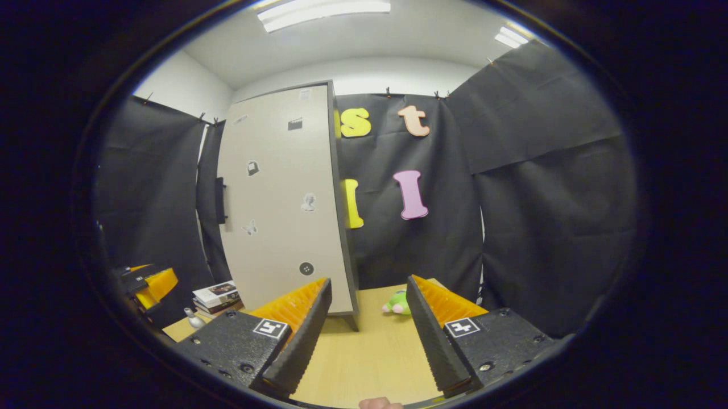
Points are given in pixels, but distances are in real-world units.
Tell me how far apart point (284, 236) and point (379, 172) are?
0.783 m

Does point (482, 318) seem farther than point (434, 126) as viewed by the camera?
No

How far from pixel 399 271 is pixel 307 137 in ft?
3.240

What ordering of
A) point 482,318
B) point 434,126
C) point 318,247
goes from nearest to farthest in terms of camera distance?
point 482,318
point 318,247
point 434,126

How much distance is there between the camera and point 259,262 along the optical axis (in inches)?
17.91

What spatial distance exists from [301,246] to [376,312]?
52.8cm

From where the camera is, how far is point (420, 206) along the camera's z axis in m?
1.065

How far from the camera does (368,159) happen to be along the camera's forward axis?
1.111m

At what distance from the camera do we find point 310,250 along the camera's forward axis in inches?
18.17

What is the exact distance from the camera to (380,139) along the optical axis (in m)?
1.106

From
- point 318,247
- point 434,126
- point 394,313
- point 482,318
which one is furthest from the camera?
point 434,126

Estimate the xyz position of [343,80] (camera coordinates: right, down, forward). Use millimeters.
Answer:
(-176, -1160, 1111)

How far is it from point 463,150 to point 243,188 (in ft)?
4.061

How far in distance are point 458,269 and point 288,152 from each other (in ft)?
4.023

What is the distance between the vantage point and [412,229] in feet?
3.516

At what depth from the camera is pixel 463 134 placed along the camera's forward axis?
985 mm

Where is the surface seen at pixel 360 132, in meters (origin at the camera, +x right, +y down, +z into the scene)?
(-0.032, -0.565, 1.098)

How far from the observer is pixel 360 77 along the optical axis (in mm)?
1107

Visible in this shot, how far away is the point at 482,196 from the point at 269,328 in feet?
4.030

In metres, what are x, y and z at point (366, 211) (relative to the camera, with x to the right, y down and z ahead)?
(0.008, 0.016, 1.088)

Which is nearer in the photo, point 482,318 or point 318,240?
point 482,318

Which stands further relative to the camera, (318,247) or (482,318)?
(318,247)

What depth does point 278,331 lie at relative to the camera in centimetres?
6.0
